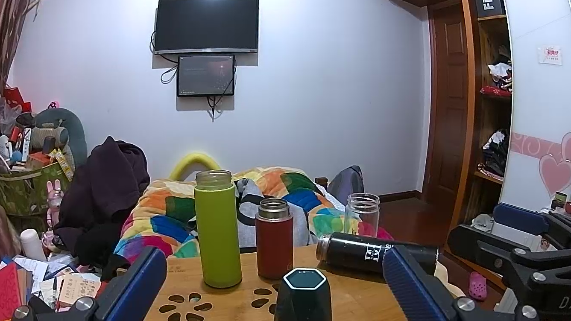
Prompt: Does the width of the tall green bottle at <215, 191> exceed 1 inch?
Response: yes

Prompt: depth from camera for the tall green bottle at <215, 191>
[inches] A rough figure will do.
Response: 14 inches

